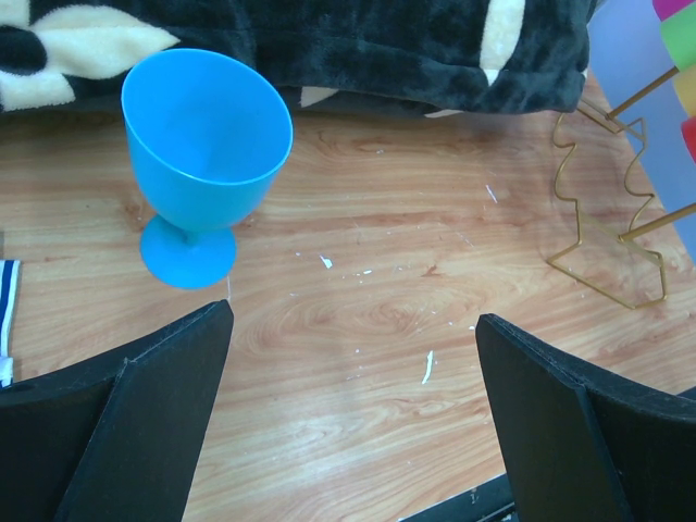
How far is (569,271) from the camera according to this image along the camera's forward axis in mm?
534

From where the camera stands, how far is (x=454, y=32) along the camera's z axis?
34.8cm

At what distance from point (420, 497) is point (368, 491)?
4.8 cm

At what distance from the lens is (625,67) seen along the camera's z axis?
0.804 meters

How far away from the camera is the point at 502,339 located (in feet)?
0.405

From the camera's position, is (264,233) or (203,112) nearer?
(203,112)

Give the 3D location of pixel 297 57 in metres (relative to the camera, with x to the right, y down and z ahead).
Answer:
(-0.043, -0.158, 0.320)

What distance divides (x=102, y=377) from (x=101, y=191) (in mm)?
315

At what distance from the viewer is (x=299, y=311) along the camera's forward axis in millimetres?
371

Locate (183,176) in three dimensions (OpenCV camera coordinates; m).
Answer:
(-0.079, -0.041, 0.196)

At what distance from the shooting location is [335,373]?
36.3 centimetres

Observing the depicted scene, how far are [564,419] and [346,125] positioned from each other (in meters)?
0.436

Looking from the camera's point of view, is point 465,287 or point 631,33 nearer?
point 465,287

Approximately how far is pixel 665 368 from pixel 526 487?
570 mm

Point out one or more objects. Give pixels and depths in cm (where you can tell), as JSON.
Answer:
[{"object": "worktop", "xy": [392, 327], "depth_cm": 40.2}, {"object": "blue glass", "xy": [208, 143]}]

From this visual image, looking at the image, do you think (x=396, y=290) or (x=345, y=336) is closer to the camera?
(x=345, y=336)

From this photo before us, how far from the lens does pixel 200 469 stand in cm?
29.6

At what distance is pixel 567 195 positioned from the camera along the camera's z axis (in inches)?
23.50
